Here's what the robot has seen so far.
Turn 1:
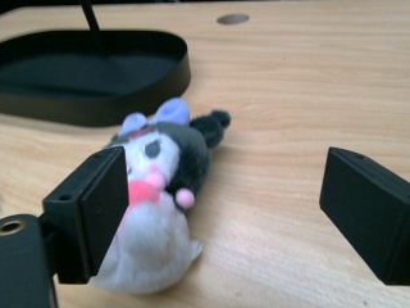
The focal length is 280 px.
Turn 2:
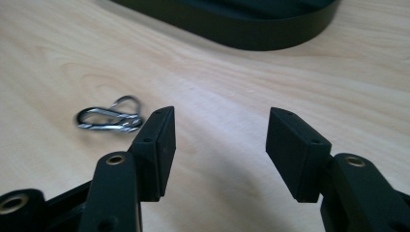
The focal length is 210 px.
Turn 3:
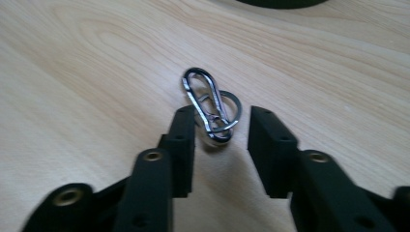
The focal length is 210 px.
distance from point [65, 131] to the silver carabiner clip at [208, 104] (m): 0.085
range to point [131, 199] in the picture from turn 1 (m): 0.116
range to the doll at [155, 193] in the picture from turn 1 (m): 0.129
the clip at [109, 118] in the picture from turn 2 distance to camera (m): 0.158
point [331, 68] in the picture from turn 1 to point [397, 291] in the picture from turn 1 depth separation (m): 0.153
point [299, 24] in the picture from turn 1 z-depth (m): 0.380
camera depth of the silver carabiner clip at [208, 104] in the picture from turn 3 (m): 0.117
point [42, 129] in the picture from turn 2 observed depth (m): 0.162
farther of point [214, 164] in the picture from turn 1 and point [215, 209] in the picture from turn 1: point [214, 164] in the picture from turn 1
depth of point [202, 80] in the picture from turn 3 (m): 0.131
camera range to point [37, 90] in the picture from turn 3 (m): 0.134
